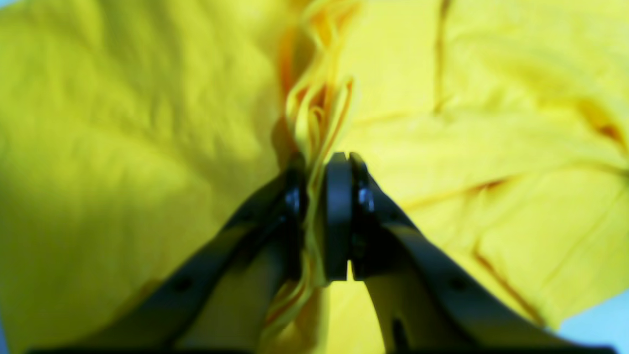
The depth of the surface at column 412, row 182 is 17.7 centimeters.
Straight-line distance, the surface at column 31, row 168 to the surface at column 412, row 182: 19.7 centimeters.
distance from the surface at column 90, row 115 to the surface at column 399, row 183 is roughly 17.1 centimeters
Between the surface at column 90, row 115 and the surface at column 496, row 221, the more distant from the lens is the surface at column 496, row 221.
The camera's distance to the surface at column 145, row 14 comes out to 16.3 centimeters.
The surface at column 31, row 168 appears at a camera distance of 14.7 centimeters.
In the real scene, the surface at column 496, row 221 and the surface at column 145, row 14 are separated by 23.6 centimeters, point to point.
